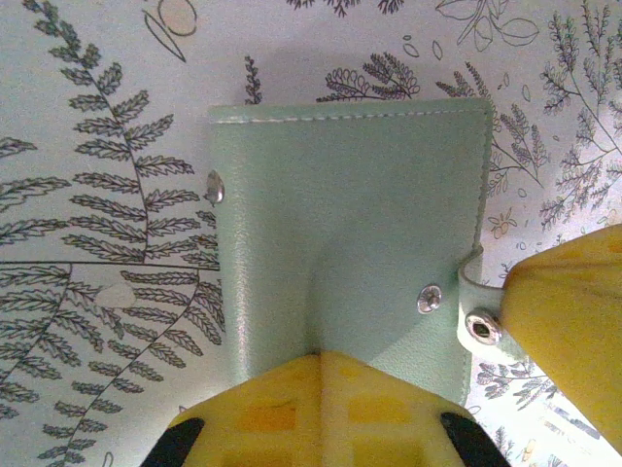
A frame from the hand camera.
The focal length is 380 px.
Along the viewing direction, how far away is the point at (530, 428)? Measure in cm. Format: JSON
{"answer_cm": 20.5}
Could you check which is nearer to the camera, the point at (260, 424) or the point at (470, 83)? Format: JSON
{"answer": "point at (260, 424)"}
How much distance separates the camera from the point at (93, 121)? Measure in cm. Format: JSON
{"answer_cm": 7.0}
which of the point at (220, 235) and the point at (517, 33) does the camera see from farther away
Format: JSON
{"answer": "point at (517, 33)"}
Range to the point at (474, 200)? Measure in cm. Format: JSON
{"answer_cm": 10.8}
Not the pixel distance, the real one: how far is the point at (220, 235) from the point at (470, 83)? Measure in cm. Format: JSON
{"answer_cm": 9.3}
